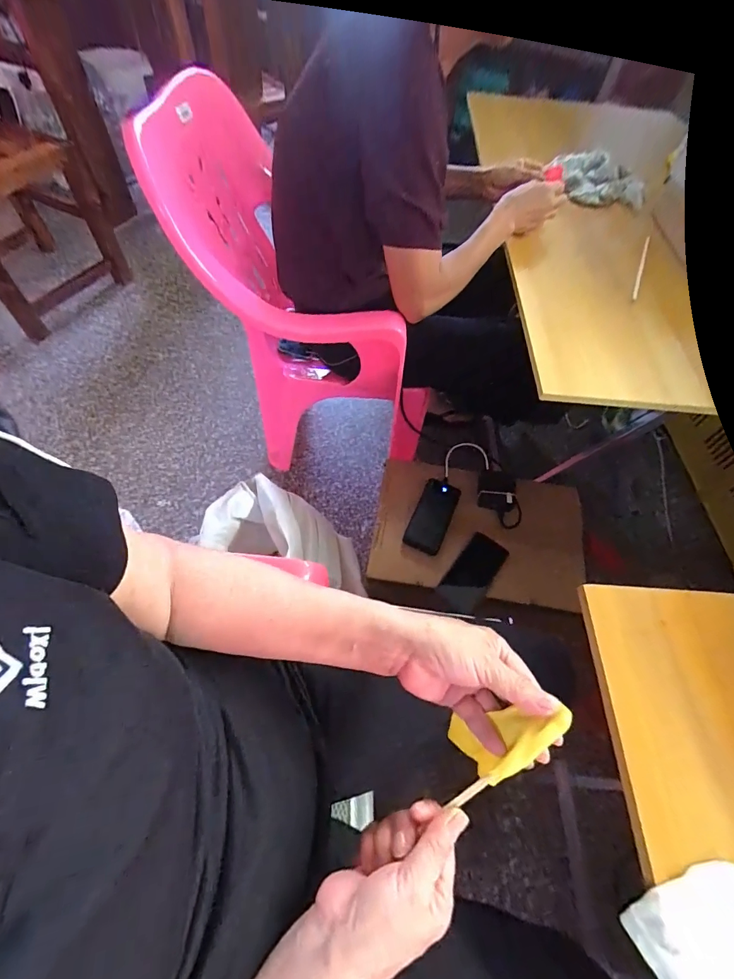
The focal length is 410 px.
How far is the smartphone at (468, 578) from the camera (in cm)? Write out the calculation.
Edge pixels: (493, 540), (449, 610)
Physical size across the view ≈ 15.6 cm
Apparent size = sqrt((493 - 449)^2 + (610 - 540)^2) = 83 px
Depth = focal length * physical size / apparent size = 410 * 15.6 / 83 = 77.1 cm
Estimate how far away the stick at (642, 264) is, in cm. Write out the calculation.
Edge pixels: (649, 235), (633, 301)
Physical size across the view ≈ 11.9 cm
Apparent size = sqrt((649 - 633)^2 + (301 - 235)^2) = 68 px
Depth = focal length * physical size / apparent size = 410 * 11.9 / 68 = 71.8 cm
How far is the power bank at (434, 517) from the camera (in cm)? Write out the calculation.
Edge pixels: (446, 480), (416, 550)
Physical size across the view ≈ 15.3 cm
Apparent size = sqrt((446 - 416)^2 + (550 - 480)^2) = 76 px
Depth = focal length * physical size / apparent size = 410 * 15.3 / 76 = 82.5 cm
